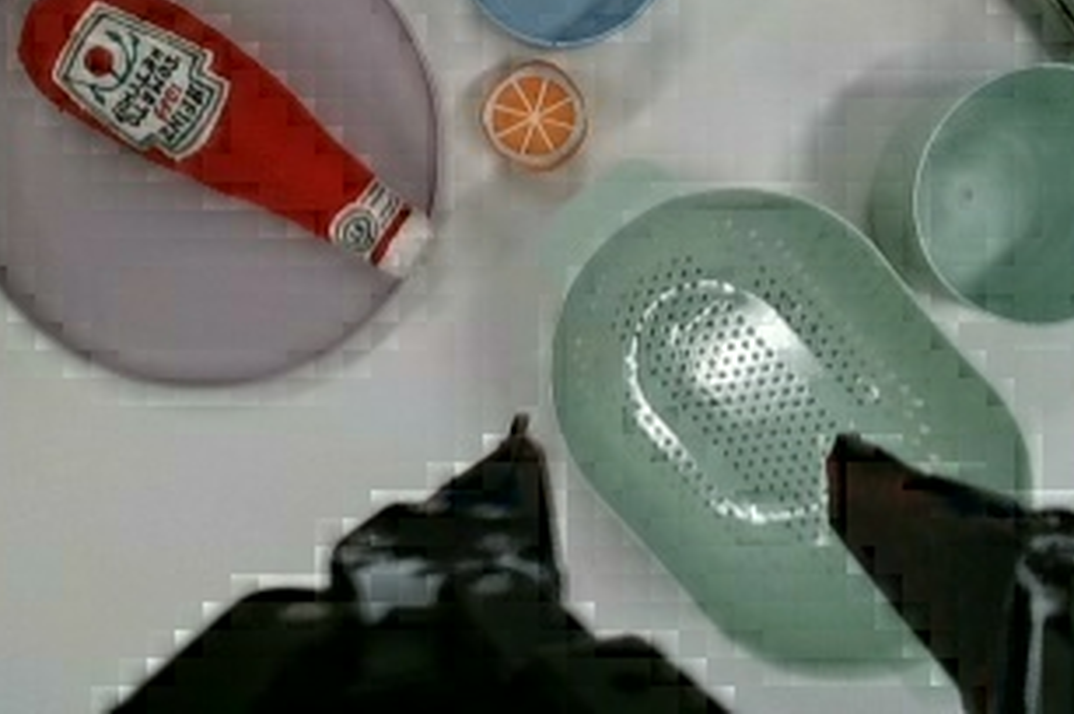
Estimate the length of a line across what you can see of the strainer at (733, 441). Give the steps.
Real span ≈ 17.2 cm
Edges: (633, 529), (904, 292)
Apparent span = √((904 - 633)² + (529 - 292)²) = 360 px
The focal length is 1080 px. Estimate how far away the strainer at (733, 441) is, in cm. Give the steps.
Depth = focal length · real span / apparent span = 1080 · 17.2 / 360 = 51.6 cm
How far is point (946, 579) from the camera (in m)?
0.146
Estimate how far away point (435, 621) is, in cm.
10.7
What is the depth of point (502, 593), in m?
0.108
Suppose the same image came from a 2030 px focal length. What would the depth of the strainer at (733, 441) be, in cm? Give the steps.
Depth = focal length · real span / apparent span = 2030 · 17.2 / 360 = 97.0 cm
